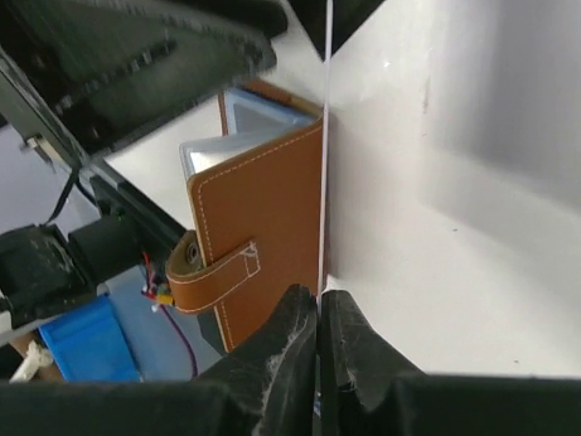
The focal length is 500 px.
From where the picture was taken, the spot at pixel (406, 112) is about 19.2 cm away.
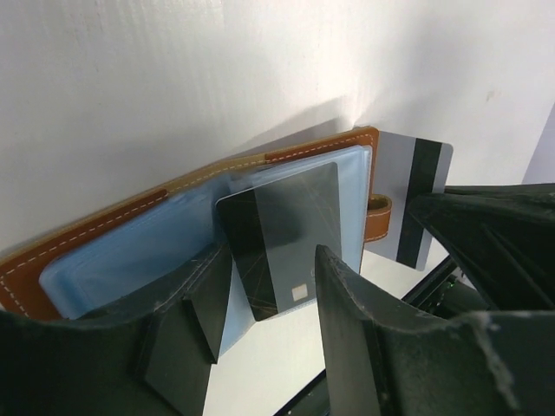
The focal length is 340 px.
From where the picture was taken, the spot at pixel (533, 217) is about 14.0 cm away.
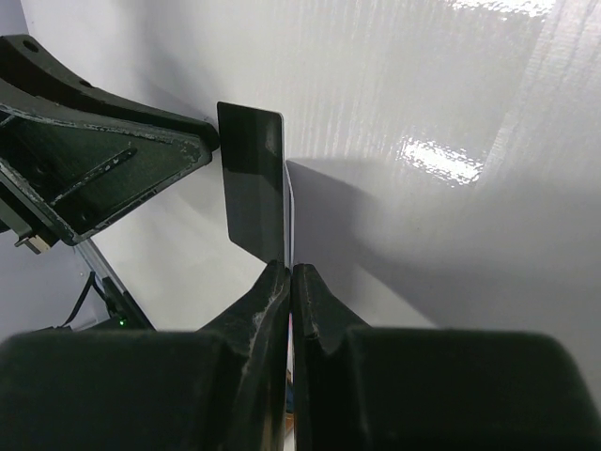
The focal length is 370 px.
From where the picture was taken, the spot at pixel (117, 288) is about 53.1 cm away.
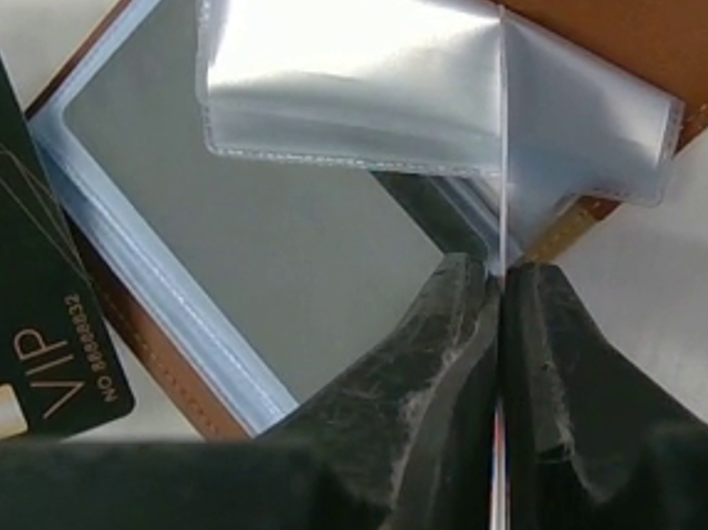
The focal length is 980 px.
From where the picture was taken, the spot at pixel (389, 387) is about 9.5 cm away.
